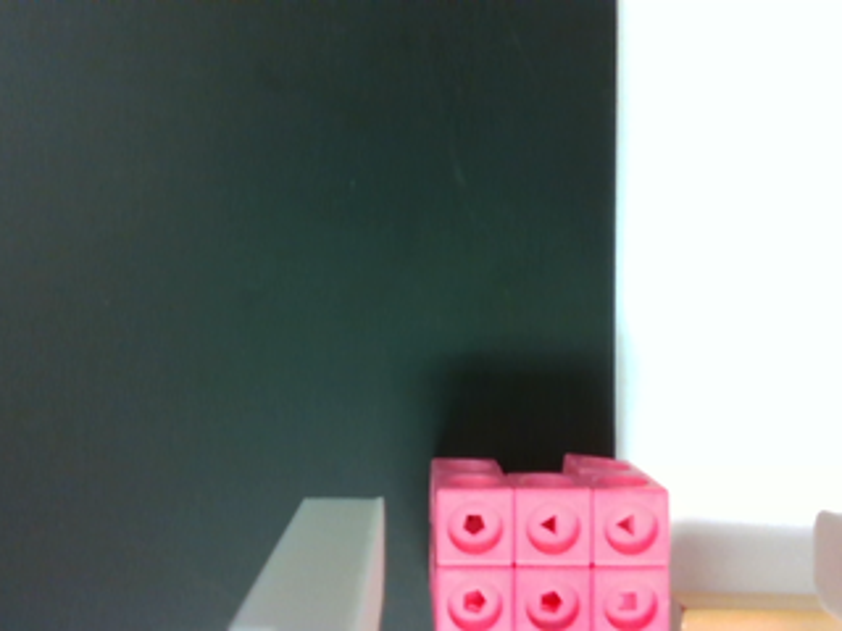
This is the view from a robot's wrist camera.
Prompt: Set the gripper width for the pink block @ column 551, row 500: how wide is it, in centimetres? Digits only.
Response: 1.9

